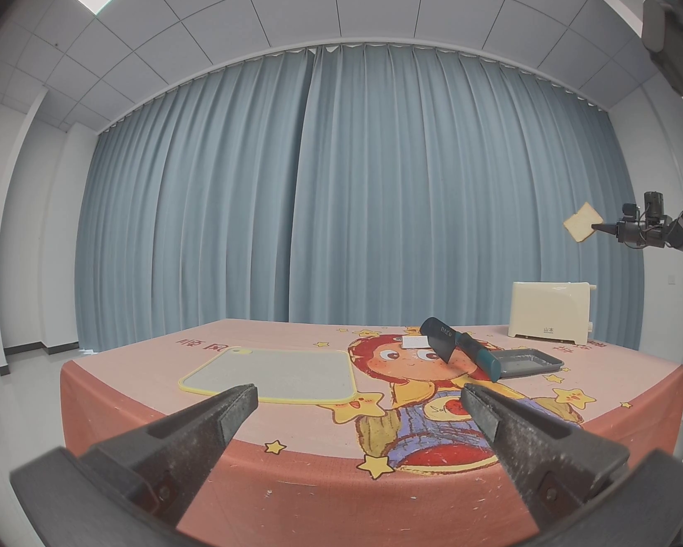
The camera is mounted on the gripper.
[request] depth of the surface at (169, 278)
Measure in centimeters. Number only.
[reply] 135.0
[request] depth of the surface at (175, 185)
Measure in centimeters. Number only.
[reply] 135.3
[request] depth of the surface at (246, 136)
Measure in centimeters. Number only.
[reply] 129.8
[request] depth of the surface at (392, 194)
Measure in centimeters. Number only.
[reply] 119.1
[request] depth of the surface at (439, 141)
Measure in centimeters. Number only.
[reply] 118.6
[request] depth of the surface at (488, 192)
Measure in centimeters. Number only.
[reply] 113.6
